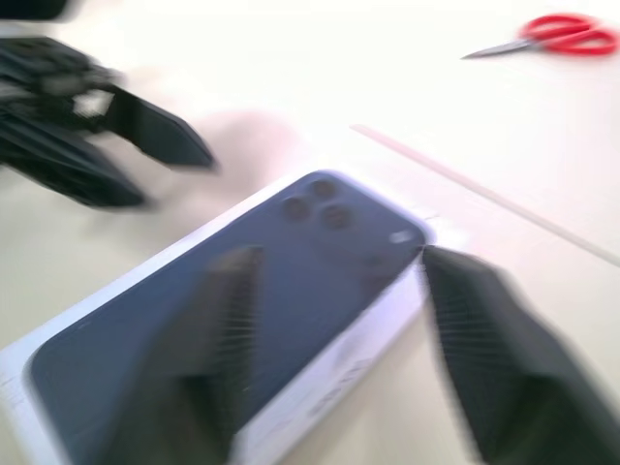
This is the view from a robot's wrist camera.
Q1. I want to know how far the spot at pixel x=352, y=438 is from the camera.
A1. The spot at pixel x=352, y=438 sits about 13.6cm away.

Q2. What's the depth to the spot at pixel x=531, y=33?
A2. The spot at pixel x=531, y=33 sits about 39.7cm away.

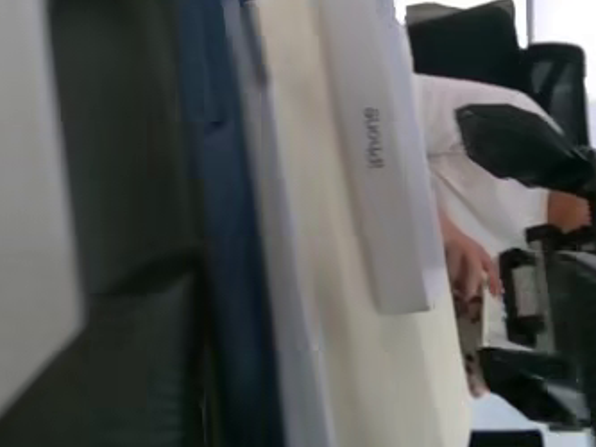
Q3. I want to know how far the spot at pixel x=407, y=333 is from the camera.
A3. The spot at pixel x=407, y=333 sits about 43.8cm away.

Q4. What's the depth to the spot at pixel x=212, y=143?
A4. The spot at pixel x=212, y=143 sits about 9.4cm away.

